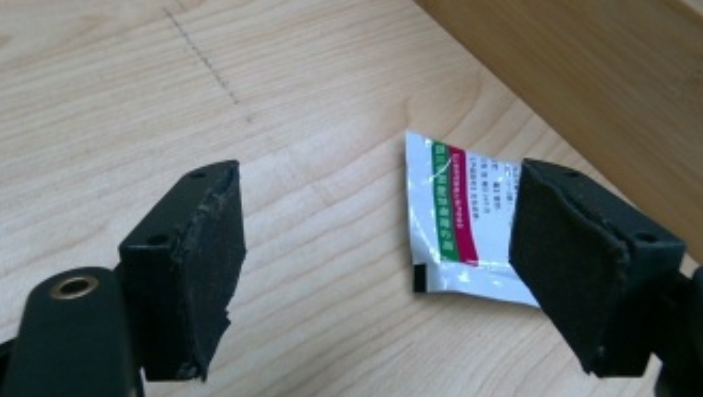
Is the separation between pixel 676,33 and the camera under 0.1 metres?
No.
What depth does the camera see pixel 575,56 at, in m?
The depth of pixel 575,56 is 0.202 metres.
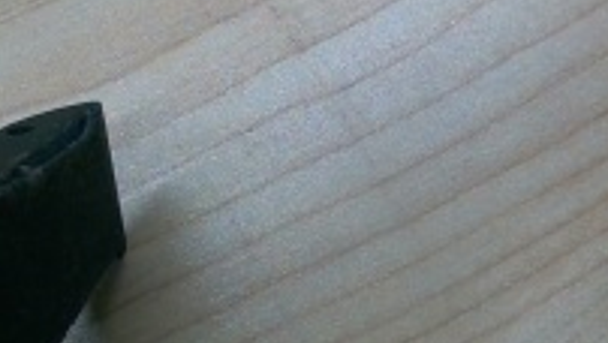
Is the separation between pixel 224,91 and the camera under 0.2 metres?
Yes.
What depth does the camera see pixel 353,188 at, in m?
The depth of pixel 353,188 is 0.098 metres.
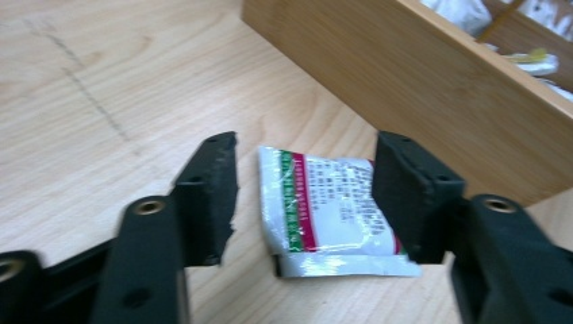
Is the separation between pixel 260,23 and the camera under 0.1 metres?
No.
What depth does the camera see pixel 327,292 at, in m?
The depth of pixel 327,292 is 0.136 metres.
